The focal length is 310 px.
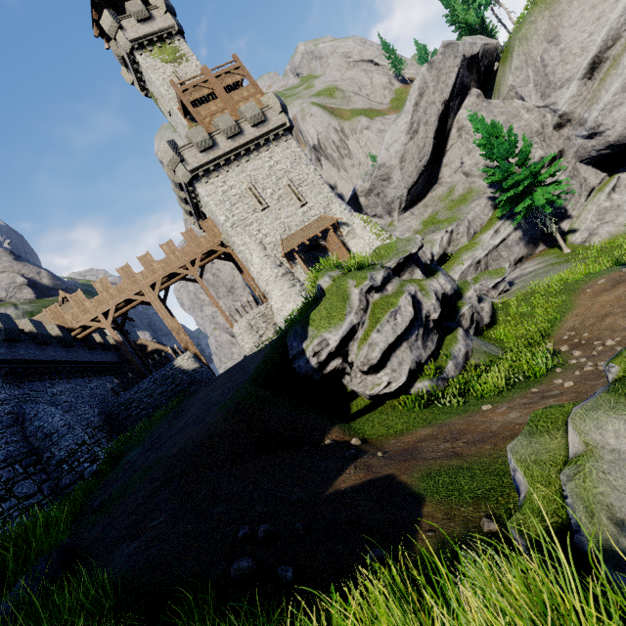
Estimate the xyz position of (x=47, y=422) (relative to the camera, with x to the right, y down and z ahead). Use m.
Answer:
(-13.72, 5.63, 16.17)

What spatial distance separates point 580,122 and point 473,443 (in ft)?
108

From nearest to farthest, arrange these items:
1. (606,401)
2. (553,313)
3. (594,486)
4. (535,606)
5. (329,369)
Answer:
(535,606), (594,486), (606,401), (329,369), (553,313)

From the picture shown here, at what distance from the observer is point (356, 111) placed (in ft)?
178

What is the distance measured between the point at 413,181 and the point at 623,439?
3298 centimetres

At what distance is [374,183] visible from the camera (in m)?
34.4

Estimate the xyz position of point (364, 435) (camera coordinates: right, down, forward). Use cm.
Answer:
(165, 395, 1008)

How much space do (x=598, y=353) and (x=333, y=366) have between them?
8.94m

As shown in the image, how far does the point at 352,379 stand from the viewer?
11984 mm

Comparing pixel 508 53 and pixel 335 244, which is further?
pixel 508 53

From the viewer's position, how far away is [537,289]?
68.2 feet

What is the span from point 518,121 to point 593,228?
38.3 ft

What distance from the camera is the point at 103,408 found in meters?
24.1

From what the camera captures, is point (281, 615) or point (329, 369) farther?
point (329, 369)

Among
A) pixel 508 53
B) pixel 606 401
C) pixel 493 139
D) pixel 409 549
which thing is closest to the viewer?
pixel 606 401

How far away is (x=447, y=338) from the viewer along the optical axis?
46.4 feet

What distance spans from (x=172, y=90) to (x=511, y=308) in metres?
34.5

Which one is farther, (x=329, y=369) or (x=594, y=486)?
(x=329, y=369)

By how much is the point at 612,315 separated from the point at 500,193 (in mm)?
20347

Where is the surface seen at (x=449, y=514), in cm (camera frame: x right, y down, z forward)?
(218, 321, 500)

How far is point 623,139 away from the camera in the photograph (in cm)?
2538

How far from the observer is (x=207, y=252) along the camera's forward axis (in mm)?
29266

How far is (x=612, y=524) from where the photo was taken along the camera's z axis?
3.24 meters
